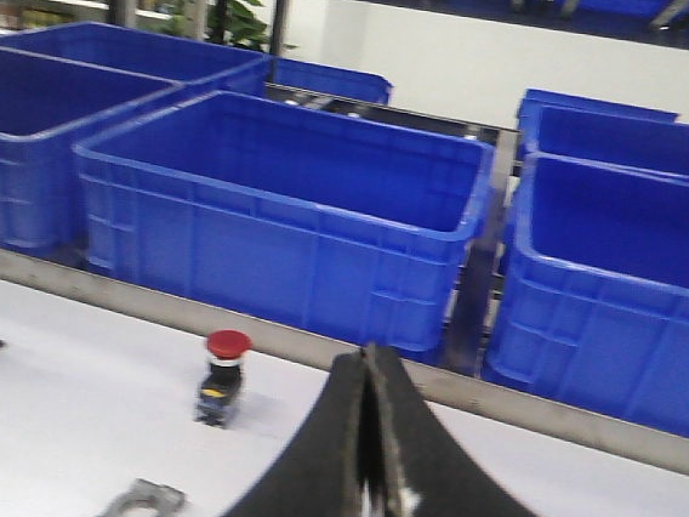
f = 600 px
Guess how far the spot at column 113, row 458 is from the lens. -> 0.478 m
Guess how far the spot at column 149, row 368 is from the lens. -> 0.595 m
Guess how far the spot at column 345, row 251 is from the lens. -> 0.582 m
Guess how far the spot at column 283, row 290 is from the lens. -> 0.628 m
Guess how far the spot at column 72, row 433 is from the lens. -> 0.497 m
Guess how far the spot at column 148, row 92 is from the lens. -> 0.909 m
